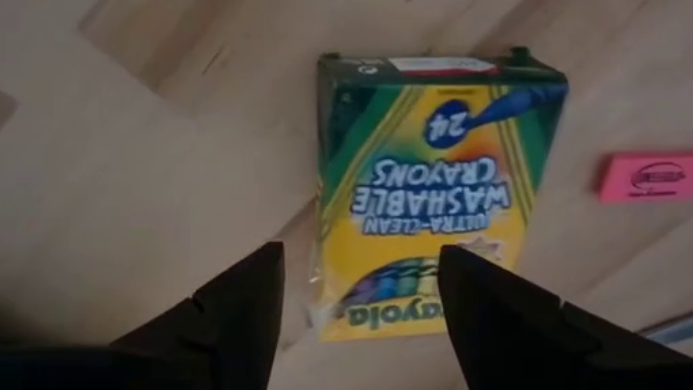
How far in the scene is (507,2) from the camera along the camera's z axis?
0.475ft

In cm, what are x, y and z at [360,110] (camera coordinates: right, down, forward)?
(0.4, -2.4, 12.4)

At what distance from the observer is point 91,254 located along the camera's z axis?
0.16 meters

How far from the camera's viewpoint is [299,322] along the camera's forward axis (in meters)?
0.20

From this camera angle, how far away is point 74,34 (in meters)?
0.12

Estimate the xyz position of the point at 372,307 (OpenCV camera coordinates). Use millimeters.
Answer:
(10, 41, 162)

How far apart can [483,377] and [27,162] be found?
149 millimetres

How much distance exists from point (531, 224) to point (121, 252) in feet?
0.55

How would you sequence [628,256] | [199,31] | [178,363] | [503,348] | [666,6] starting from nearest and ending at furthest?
[178,363], [503,348], [199,31], [666,6], [628,256]

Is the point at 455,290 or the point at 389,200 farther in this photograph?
the point at 389,200

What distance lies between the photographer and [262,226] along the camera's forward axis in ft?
0.55

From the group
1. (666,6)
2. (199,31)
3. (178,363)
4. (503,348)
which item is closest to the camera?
(178,363)

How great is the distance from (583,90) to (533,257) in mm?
76

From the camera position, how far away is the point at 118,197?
151mm

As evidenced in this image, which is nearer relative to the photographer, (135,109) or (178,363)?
(178,363)

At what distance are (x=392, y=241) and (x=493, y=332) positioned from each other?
70mm

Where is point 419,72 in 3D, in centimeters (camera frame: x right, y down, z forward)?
(2.1, -3.5, 12.7)

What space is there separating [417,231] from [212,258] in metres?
0.08

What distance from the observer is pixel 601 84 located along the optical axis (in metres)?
0.17

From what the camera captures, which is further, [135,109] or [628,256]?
[628,256]

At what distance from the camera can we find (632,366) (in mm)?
51

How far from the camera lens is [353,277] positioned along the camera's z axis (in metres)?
0.15

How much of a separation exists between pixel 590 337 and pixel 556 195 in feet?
0.44
